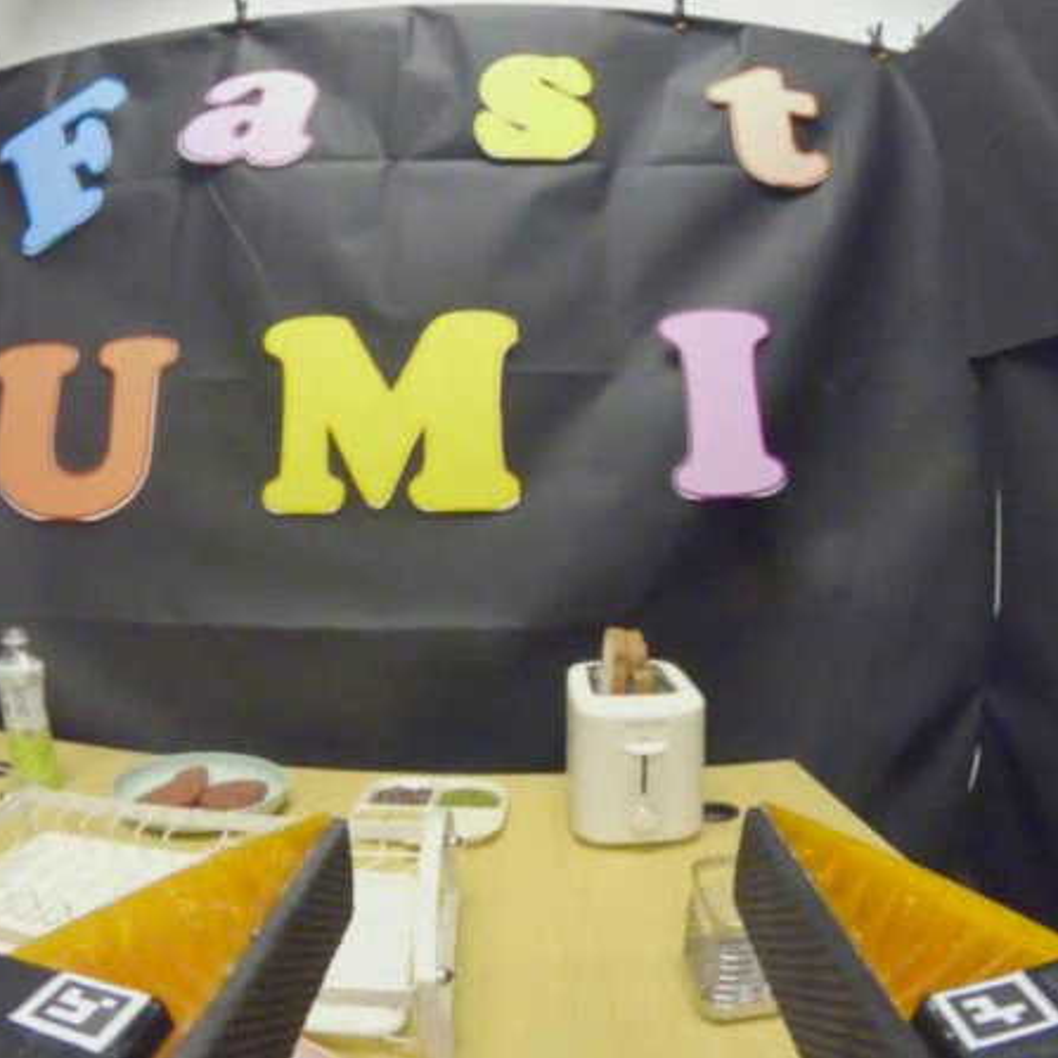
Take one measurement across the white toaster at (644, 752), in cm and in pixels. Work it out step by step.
Physical span ≈ 12.3 cm
Edges: (569, 752), (704, 752)
Span in pixels = 704 - 569 = 135 px
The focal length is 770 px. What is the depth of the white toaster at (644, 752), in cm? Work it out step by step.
Depth = focal length * physical span / span in pixels = 770 * 12.3 / 135 = 70.2 cm
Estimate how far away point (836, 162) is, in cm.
103.2
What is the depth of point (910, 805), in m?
1.00
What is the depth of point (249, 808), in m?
0.68
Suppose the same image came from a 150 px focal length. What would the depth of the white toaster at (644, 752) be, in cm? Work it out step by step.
Depth = focal length * physical span / span in pixels = 150 * 12.3 / 135 = 13.7 cm
